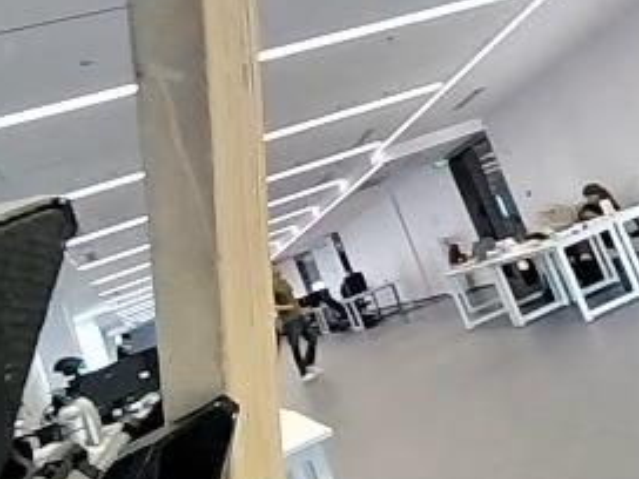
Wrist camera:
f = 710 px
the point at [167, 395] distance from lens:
8.5 inches
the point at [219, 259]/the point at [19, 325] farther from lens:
the point at [219, 259]
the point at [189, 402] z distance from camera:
8.4 inches
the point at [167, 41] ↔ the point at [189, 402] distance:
4.1 inches
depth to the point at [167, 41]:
8.1 inches
